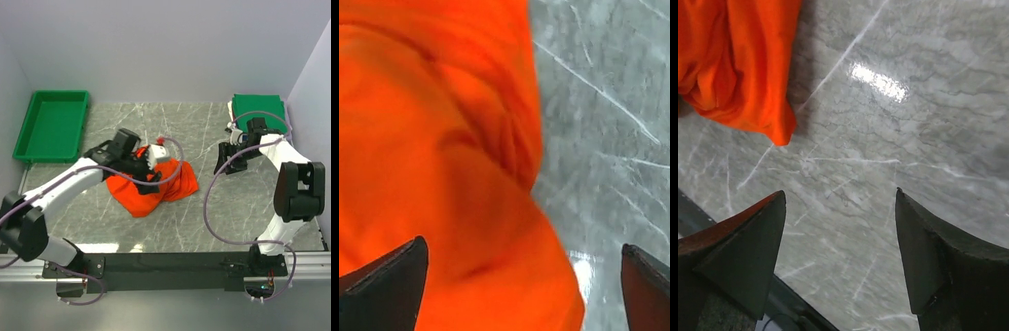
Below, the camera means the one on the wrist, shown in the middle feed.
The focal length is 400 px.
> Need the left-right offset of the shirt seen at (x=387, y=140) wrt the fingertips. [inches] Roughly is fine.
Best guess: 3 in left.
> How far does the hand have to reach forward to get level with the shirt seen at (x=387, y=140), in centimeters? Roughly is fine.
About 7 cm, forward only.
